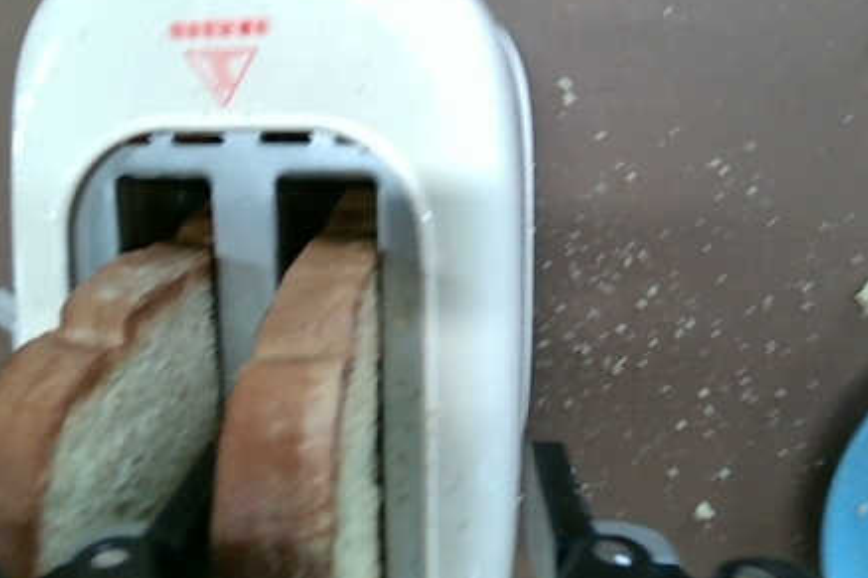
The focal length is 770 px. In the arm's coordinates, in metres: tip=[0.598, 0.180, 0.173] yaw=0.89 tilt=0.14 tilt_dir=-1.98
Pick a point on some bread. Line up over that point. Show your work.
Bread: pixel (294, 491)
Where the gripper would land: (383, 478)
Gap right in the image: about -0.005 m
Gap up in the image: about 0.022 m
Image right, in the arm's axes = (cos(yaw), sin(yaw)) = (cos(0.89), sin(0.89)) = (0.629, 0.777)
Image up, in the arm's axes = (-sin(yaw), cos(yaw)) = (-0.777, 0.629)
Move = gap right * image right + gap up * image up = -0.005 * (0.629, 0.777) + 0.022 * (-0.777, 0.629) = (-0.020, 0.010) m
Target = tip + move = (0.598, 0.180) + (-0.020, 0.010) = (0.578, 0.190) m
Distance to move = sqrt((-0.020)^2 + 0.010^2) = 0.022 m
Lined up already (within 0.02 m)? 0.022 >= 0.02, so no
